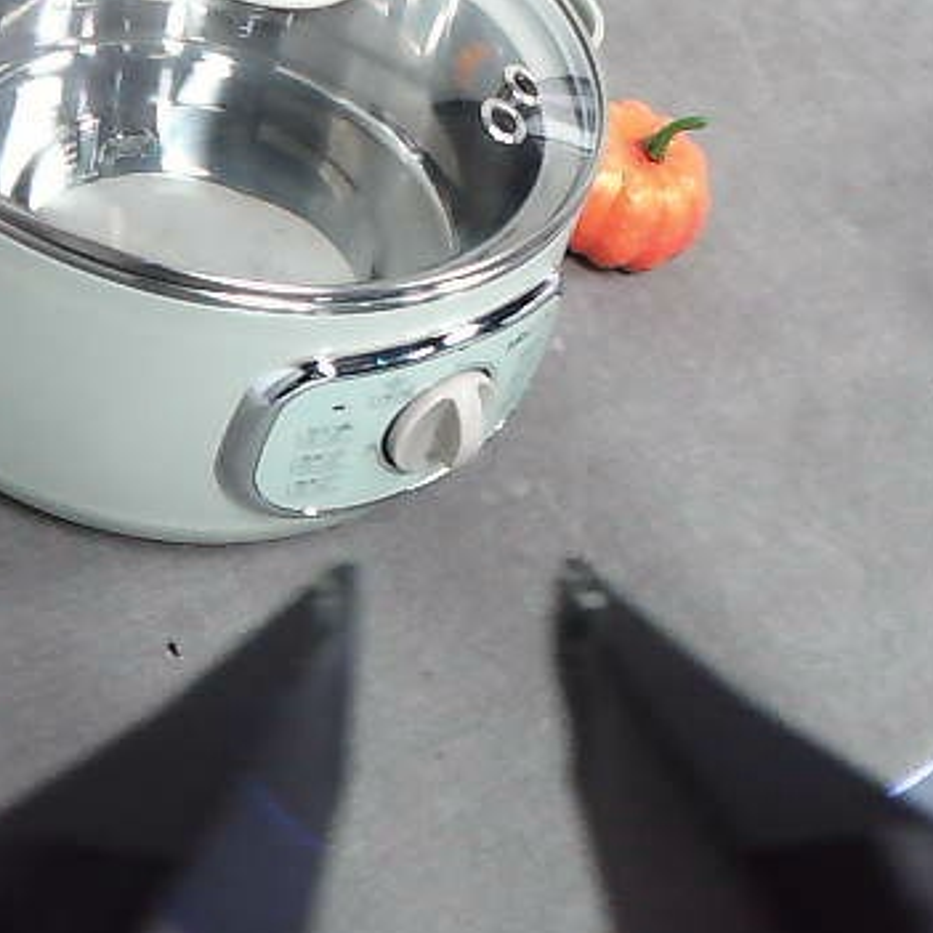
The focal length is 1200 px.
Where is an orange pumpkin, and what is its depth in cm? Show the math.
Location: (647, 203)
Edges: (627, 268), (670, 120)
Size in pixels = √((670 - 627)² + (268 - 120)²) = 154 px
True size ≈ 6.9 cm
Depth = focal length × true size / size in pixels = 1200 × 6.9 / 154 = 53.8 cm
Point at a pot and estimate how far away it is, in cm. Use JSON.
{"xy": [206, 131], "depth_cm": 49.5}
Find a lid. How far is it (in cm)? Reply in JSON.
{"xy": [104, 49], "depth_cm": 45.4}
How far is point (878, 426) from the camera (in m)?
0.549
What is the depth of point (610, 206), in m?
0.530
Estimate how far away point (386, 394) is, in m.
0.343
